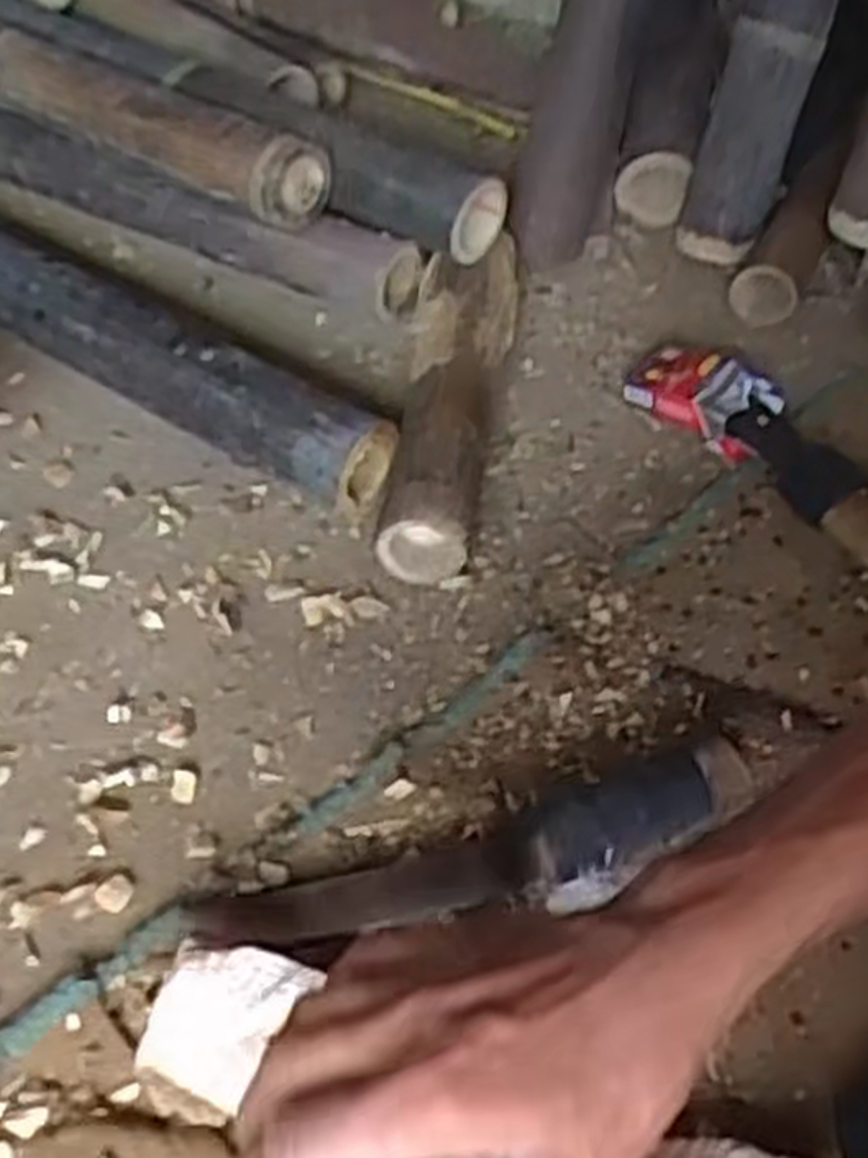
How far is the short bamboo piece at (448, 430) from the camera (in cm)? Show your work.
Edges: (506, 230), (428, 585)
True span ≈ 26.1 cm
Span in pixels = √((506 - 428)² + (585 - 230)²) = 363 px
Focal length ≈ 1270 px
Depth = focal length · true span / span in pixels = 1270 · 26.1 / 363 = 91.3 cm
